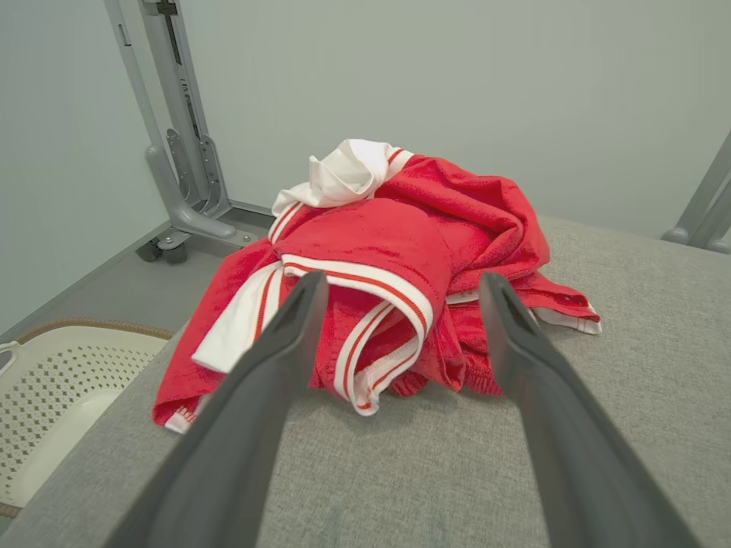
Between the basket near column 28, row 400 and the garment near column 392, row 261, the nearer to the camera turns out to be the garment.
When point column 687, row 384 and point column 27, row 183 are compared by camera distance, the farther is point column 27, row 183.
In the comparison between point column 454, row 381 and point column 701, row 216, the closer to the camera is point column 454, row 381.
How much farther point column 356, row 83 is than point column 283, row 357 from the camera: 598 mm.
